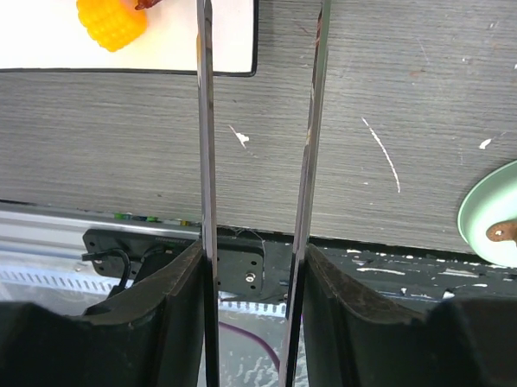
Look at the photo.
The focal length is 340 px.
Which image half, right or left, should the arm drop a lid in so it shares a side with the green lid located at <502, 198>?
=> right
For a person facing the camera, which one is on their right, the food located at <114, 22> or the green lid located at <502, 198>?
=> the food
